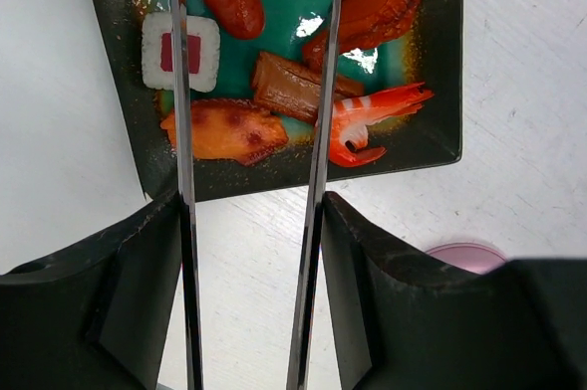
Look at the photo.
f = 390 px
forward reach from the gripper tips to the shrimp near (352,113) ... 8.1 centimeters.
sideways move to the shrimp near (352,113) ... Right by 5.4 centimeters.
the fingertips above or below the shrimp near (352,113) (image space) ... Below.
